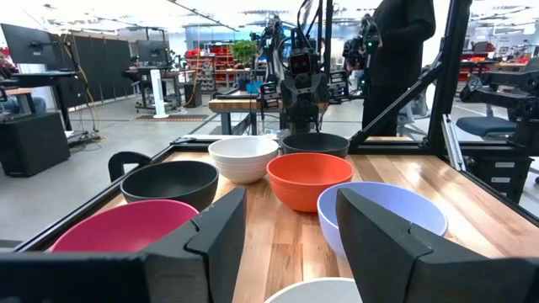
<question>Suppose a fan blew on the black bowl located at [182, 181] from the side that faces away from the centre of the picture. Which way would it get pushed, right or left?
A) left
B) right</question>
<answer>B) right</answer>
<question>To slide the black bowl located at [182, 181] toward the centre of the photo, which side of it should you push on, right or left?
A) right
B) left</question>
<answer>B) left</answer>
